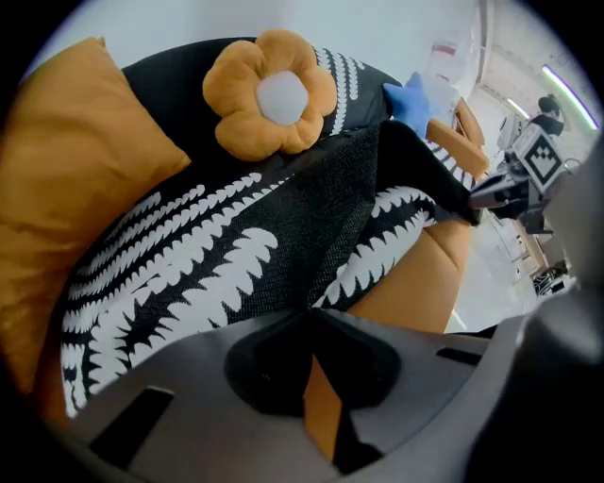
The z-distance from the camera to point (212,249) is 14.7 cm.
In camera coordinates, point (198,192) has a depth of 22.3 cm.
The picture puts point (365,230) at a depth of 15.3 cm.
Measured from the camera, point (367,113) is 43.4 cm away.
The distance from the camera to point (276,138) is 26.7 cm.
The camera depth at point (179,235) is 16.4 cm.
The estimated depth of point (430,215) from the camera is 18.5 cm.
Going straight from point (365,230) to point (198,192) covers 28.6 cm.
